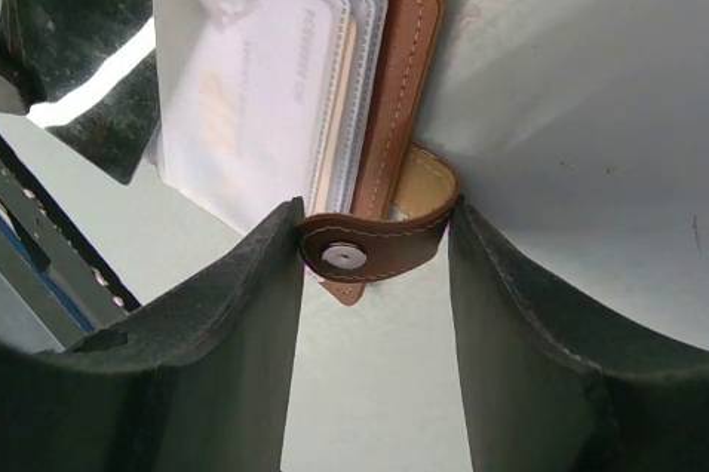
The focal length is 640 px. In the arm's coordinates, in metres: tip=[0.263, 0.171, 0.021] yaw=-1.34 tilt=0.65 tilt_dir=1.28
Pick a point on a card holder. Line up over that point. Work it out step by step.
Card holder: at (405, 181)
Going straight down, the gripper lands at: (375, 213)
Error right in the image ~ 0.002 m
Error up in the image ~ 0.005 m
Image right, in the arm's axes = (cos(yaw), sin(yaw)) = (cos(-1.34), sin(-1.34)) = (0.229, -0.973)
Image up, in the arm's axes = (-sin(yaw), cos(yaw)) = (0.973, 0.229)
Move = error right * image right + error up * image up = 0.002 * (0.229, -0.973) + 0.005 * (0.973, 0.229) = (0.005, -0.001) m
Target = tip + move = (0.263, 0.171) + (0.005, -0.001) = (0.268, 0.170) m
Length of the move = sqrt(0.005**2 + (-0.001)**2) = 0.005 m
Already lined up (within 0.02 m)? 0.005 < 0.02, so yes
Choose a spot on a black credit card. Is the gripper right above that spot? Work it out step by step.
Black credit card: at (77, 8)
Going straight down, the gripper lands at: (375, 213)
Error right in the image ~ -0.090 m
Error up in the image ~ 0.032 m
Image right, in the arm's axes = (cos(yaw), sin(yaw)) = (cos(-1.34), sin(-1.34)) = (0.229, -0.973)
Image up, in the arm's axes = (-sin(yaw), cos(yaw)) = (0.973, 0.229)
Move = error right * image right + error up * image up = -0.090 * (0.229, -0.973) + 0.032 * (0.973, 0.229) = (0.011, 0.095) m
Target = tip + move = (0.263, 0.171) + (0.011, 0.095) = (0.274, 0.266) m
Length of the move = sqrt(0.011**2 + 0.095**2) = 0.096 m
Lined up (within 0.02 m)? 0.096 >= 0.02, so no
